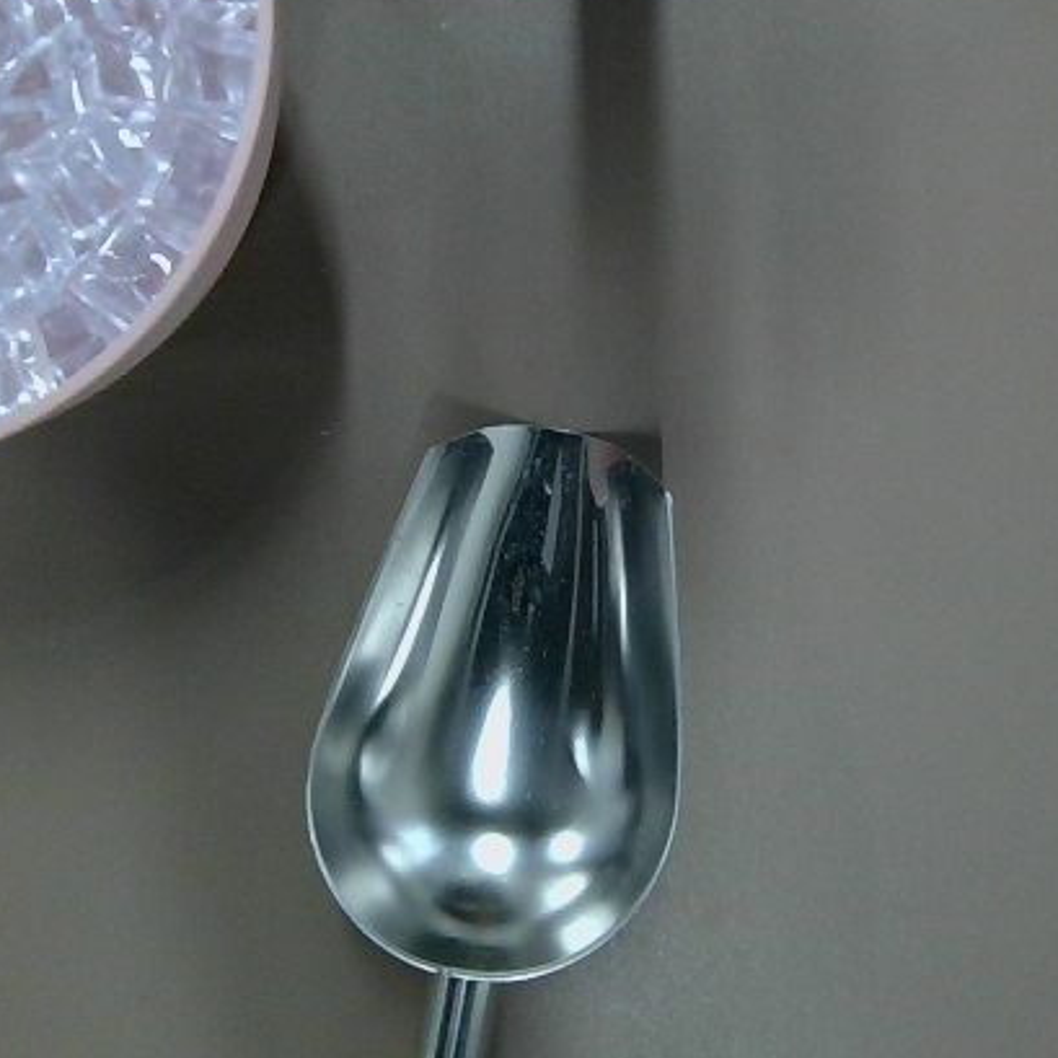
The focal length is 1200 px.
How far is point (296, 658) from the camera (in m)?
0.351
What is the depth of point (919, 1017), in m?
0.363
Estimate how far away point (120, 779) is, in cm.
35.0
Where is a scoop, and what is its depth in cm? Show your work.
Location: (490, 735)
Opposite edges: (492, 428), (492, 986)
Apparent size = 986 - 428 = 558 px
Real size ≈ 14.9 cm
Distance = focal length · real size / apparent size = 1200 · 14.9 / 558 = 32.0 cm
